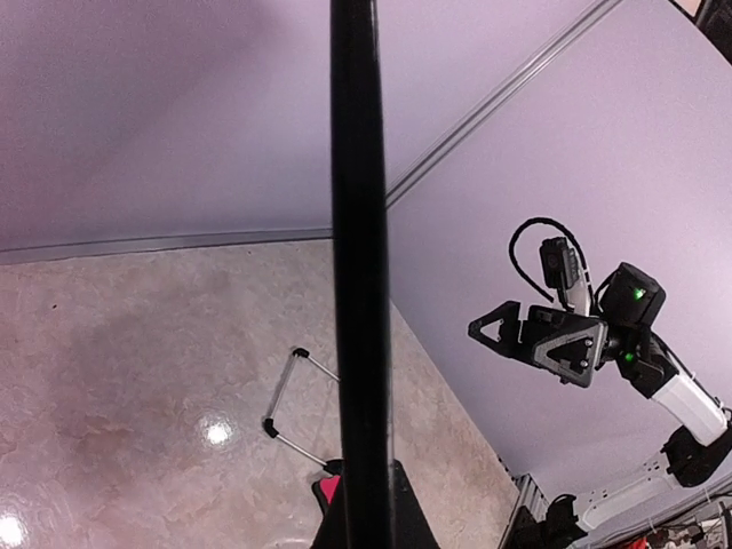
What's nearer the camera in this picture, the spot at (x=479, y=403) or the spot at (x=96, y=486)?
the spot at (x=96, y=486)
What is the distance between the camera and the spot at (x=65, y=189) in cm?
roughly 35.1 centimeters
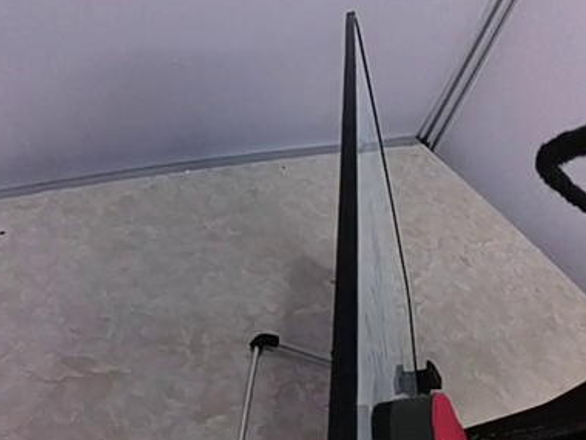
What's nearer the camera in this picture, the spot at (x=360, y=383) or the spot at (x=549, y=79)?
the spot at (x=360, y=383)
What is the distance between the camera and the spot at (x=295, y=76) in cm?
roughly 66.8 centimeters
